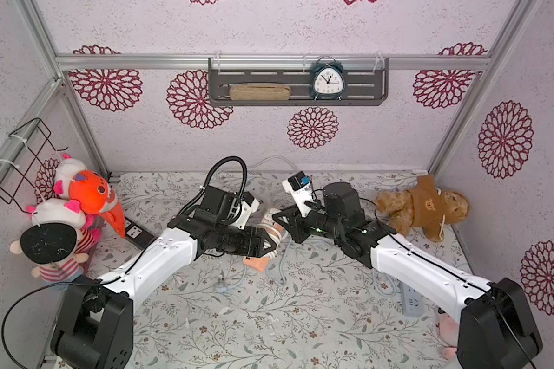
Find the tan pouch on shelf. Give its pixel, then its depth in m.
(237, 92), 0.897 m
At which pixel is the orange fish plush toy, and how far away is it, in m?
(95, 196), 0.908 m
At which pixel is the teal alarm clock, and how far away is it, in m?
(327, 85), 0.917 m
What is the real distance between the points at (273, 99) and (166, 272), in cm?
56.3
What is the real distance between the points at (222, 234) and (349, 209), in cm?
26.4
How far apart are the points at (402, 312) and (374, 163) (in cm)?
56.9
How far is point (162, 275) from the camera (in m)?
0.559
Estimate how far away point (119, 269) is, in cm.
51.2
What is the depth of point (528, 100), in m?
0.854
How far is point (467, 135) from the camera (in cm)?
110.1
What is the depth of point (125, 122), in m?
1.114
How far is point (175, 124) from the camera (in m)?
1.128
